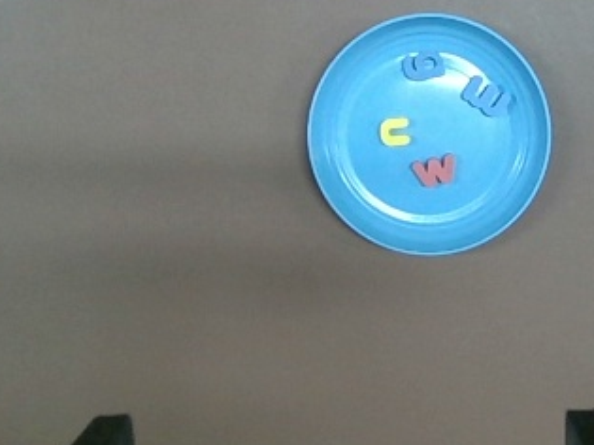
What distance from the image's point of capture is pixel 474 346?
631mm

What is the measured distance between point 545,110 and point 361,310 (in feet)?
0.761

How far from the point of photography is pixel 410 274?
0.628 meters

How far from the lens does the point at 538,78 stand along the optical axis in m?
0.579

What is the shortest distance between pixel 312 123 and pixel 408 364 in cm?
22.7

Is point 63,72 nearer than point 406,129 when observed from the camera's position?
No

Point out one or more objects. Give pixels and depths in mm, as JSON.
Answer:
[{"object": "lowercase letters", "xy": [436, 172], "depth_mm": 601}, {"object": "blue plate", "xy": [359, 195], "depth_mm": 611}]

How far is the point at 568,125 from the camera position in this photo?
58.1 cm

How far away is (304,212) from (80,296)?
8.38 inches

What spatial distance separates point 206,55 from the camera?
2.026 feet

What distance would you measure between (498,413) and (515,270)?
0.130m

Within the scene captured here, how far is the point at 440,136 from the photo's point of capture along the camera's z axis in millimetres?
596

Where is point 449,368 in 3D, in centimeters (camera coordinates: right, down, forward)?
(13.4, 12.7, 63.8)

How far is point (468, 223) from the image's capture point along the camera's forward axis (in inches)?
23.54

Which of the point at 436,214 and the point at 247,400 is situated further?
the point at 247,400

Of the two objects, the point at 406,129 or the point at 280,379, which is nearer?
the point at 406,129

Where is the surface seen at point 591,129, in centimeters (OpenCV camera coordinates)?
(24.5, -7.7, 57.9)

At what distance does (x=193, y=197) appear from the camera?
644 millimetres
